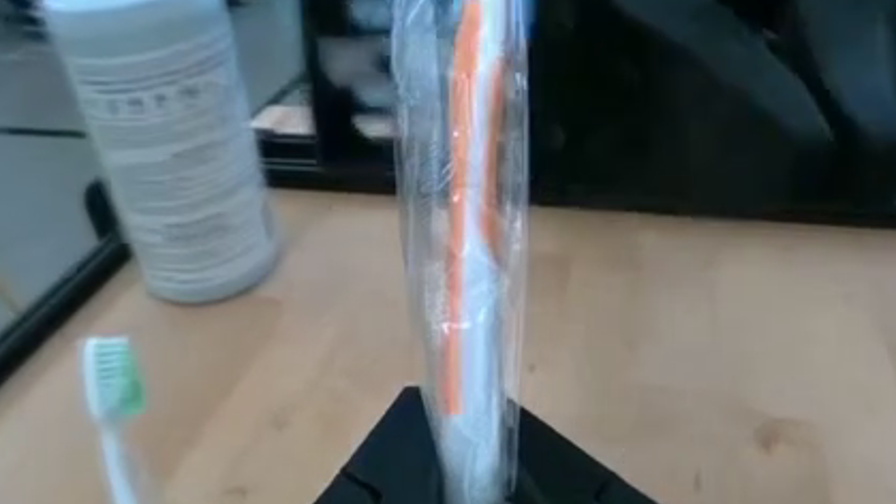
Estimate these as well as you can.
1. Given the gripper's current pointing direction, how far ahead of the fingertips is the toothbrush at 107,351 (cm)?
11.3
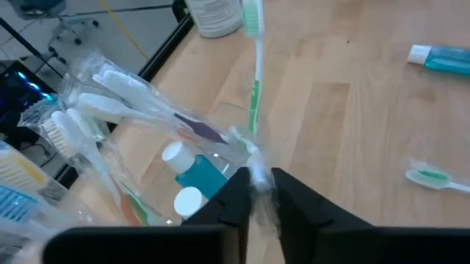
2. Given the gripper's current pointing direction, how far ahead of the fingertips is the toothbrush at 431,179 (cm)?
9.9
